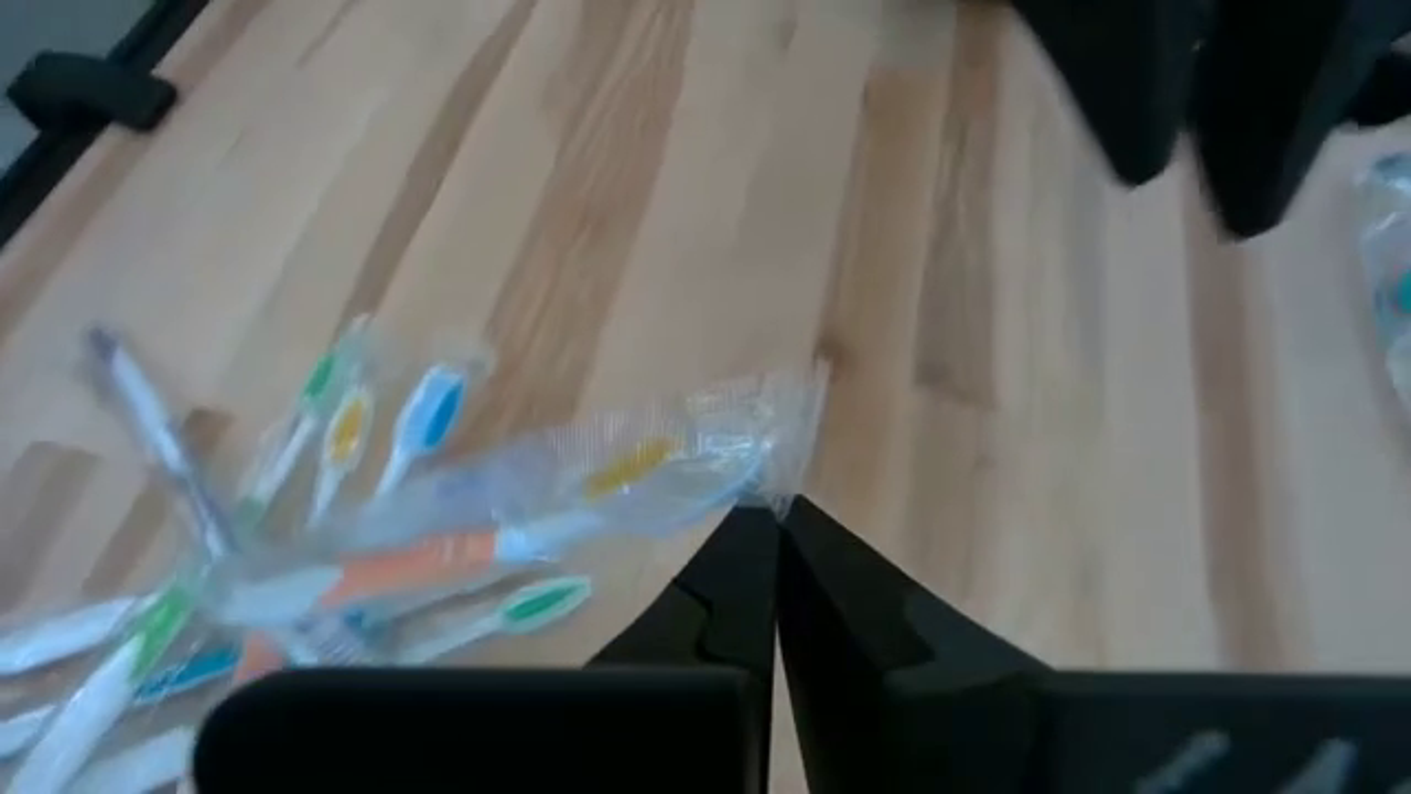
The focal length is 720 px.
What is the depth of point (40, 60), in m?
0.307
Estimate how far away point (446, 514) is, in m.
0.246
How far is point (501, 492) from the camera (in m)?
0.257
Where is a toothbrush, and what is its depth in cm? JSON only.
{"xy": [428, 415], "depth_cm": 24.1}
